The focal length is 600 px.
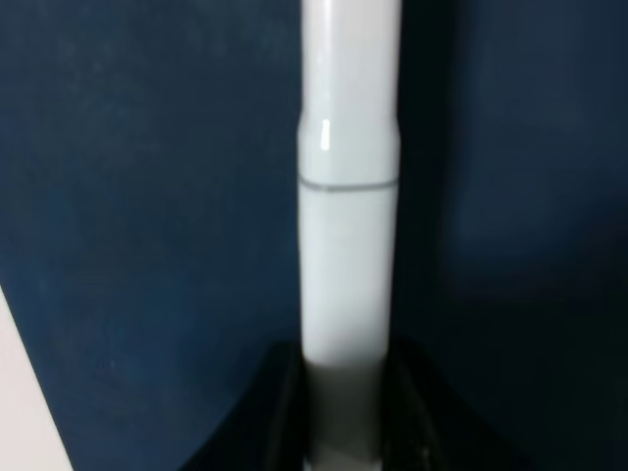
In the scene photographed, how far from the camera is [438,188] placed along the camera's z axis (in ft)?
0.425

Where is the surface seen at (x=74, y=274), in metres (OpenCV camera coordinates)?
(-0.061, 0.011, 0.153)

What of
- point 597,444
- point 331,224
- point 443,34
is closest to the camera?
point 331,224

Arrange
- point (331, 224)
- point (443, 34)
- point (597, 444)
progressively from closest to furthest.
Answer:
point (331, 224), point (443, 34), point (597, 444)

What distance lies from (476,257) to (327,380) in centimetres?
4.9

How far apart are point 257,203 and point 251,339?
3.6cm

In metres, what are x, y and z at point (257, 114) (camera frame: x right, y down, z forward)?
(-0.012, -0.026, 0.133)

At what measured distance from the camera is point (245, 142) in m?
0.135

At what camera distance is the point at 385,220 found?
98 millimetres

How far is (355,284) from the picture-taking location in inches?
3.90

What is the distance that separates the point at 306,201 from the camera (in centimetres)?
9.8

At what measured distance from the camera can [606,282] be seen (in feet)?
0.426

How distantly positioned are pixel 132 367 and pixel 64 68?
7.7cm

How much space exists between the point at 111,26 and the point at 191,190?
0.040 metres

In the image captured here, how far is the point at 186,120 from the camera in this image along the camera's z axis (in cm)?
13.6

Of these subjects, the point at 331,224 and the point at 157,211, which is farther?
the point at 157,211

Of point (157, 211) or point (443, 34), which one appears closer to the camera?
point (443, 34)

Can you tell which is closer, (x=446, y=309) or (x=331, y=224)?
(x=331, y=224)

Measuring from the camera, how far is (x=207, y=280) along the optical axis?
0.148m

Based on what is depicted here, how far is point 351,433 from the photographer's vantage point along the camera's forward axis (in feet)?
0.353

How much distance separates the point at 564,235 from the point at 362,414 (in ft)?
0.194

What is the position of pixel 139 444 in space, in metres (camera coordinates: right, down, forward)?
(-0.048, 0.059, 0.168)

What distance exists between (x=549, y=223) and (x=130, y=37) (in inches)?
3.92
